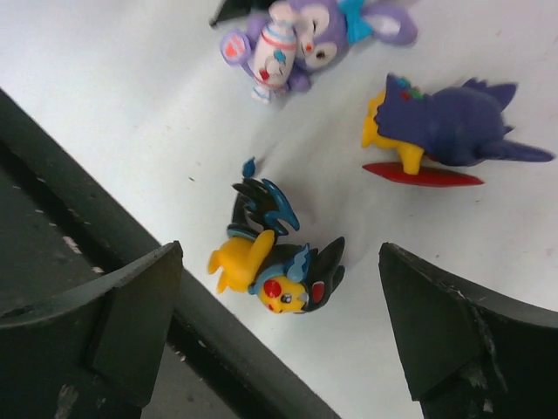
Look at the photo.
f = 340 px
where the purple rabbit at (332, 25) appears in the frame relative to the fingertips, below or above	Above.
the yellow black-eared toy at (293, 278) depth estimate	15 centimeters.
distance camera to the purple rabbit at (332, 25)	16 centimeters.
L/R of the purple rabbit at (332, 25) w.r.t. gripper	Right.
